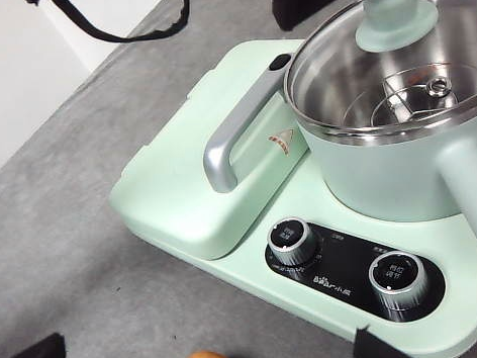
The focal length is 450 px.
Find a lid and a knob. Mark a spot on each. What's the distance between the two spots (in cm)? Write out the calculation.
Lid: pixel (355, 96), depth: about 33.6 cm
Knob: pixel (397, 273), depth: about 28.6 cm
Difference across the image: about 12.7 cm
Depth difference = 33.6 - 28.6 = 5.0 cm
Distance = sqrt(difference across the image^2 + depth difference^2) = sqrt(12.7^2 + 5.0^2) = 13.6 cm
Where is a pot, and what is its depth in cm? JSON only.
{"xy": [438, 59], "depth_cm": 30.2}
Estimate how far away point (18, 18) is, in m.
1.347
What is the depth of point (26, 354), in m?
0.107
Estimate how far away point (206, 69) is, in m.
0.713
